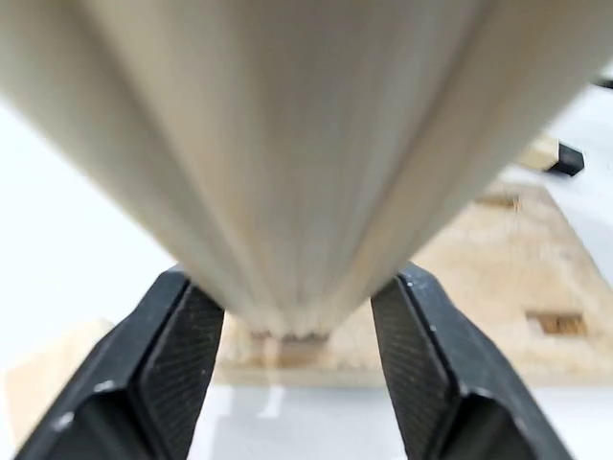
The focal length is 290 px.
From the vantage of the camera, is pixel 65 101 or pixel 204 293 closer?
pixel 65 101

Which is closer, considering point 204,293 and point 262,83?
point 262,83

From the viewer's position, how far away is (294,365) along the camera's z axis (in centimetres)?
11.2

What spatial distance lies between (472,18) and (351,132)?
1.6 centimetres

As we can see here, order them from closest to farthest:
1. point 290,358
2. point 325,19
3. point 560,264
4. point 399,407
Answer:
point 325,19 < point 399,407 < point 290,358 < point 560,264

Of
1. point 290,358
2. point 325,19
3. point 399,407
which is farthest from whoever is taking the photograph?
point 290,358

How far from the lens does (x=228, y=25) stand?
0.03m

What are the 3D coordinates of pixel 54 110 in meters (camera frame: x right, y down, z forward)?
(-0.028, -0.015, 0.032)

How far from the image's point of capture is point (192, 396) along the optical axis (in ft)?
0.22

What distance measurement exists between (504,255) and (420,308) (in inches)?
4.48

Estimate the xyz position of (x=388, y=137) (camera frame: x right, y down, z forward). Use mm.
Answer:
(10, -13, 35)

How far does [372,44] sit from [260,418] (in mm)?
134

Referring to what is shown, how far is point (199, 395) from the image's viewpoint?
7.1 centimetres

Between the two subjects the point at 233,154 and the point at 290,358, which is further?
the point at 290,358

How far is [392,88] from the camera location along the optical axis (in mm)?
30

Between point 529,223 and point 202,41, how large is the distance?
0.636ft

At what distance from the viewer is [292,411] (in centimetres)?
12.5

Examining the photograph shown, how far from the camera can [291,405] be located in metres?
0.13

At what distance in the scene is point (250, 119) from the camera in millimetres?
31

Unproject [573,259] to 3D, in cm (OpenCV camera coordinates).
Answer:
(13.8, 0.7, 15.0)

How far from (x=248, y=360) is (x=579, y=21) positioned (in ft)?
0.39

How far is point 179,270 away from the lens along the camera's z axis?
0.07 metres
